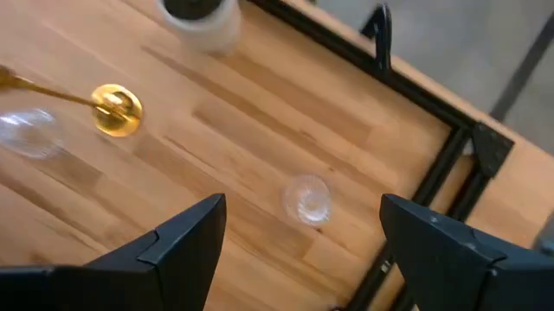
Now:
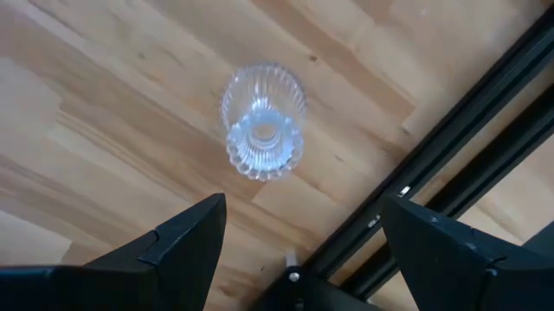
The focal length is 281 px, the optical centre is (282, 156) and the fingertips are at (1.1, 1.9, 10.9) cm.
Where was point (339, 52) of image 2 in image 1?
[345, 165]
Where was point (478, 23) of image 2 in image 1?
[415, 145]
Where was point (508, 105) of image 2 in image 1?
[444, 186]
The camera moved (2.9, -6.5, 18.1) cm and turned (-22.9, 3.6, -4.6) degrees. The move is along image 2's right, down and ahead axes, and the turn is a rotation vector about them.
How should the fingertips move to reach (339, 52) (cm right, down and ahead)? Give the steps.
Match in image 1: (345, 165)
Lens distortion: small
Without the rotation = (345, 165) rotated by (22.9, -3.6, 4.6) degrees = (334, 53)
Shift in x = 334 - 339 = -5 px, too small to triangulate
Depth by eye ≈ 22.6 cm
Right of the camera = (x - centre x) * depth / focal length = (339 - 282) * 22.6 / 281 = 4.6 cm
Down from the camera = (y - centre y) * depth / focal length = (52 - 156) * 22.6 / 281 = -8.4 cm
From the fingertips = (right, down, depth) - fingertips = (4.6, -8.4, 22.6) - (1.1, 1.9, 10.9) = (3.5, -10.3, 11.7) cm
Would the fingertips close on that exact spot? no
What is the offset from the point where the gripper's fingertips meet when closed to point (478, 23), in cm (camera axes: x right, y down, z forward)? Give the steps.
Match in image 1: (415, 145)
Lens distortion: small
Without the rotation = (415, 145) rotated by (22.9, -3.6, 4.6) degrees = (410, 38)
Shift in x = 410 - 478 = -68 px
Pixels from centre = 410 - 282 = 128 px
Depth = (focal length * move right - pixels from centre * move ahead) / shift = (281 * 2.9 - 128 * 18.1) / (-68) = (814.9 - 2316.8) / (-68) = -1501.9 / (-68) = 22.1 cm
Right of the camera ≈ 15.6 cm
Down from the camera ≈ -10.6 cm
From the fingertips = (right, down, depth) - fingertips = (15.6, -10.6, 22.1) - (1.1, 1.9, 10.9) = (14.5, -12.5, 11.2) cm
Would the fingertips close on that exact spot? no
